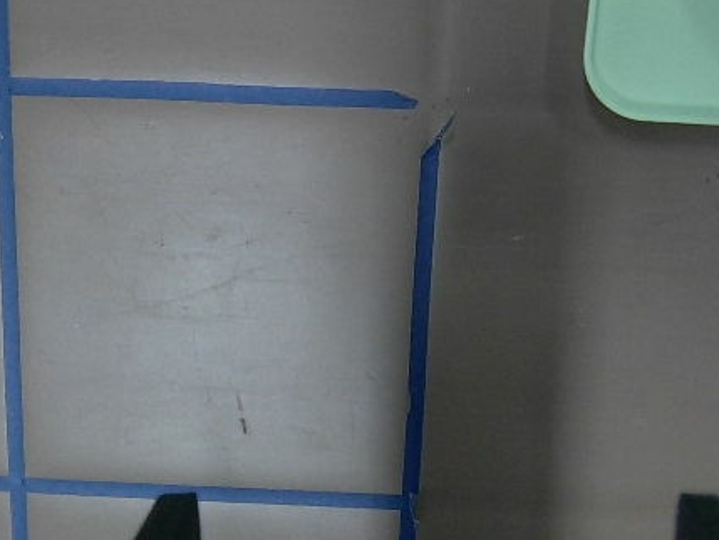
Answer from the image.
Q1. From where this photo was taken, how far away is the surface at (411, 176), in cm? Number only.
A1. 43.6

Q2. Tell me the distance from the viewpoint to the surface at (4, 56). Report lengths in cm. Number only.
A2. 42.8

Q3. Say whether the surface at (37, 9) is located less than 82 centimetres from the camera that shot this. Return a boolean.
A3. true

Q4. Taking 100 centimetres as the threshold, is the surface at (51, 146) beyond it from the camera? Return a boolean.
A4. false

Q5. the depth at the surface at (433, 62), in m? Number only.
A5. 0.425

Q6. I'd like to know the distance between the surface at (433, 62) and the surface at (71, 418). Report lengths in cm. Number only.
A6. 29.6

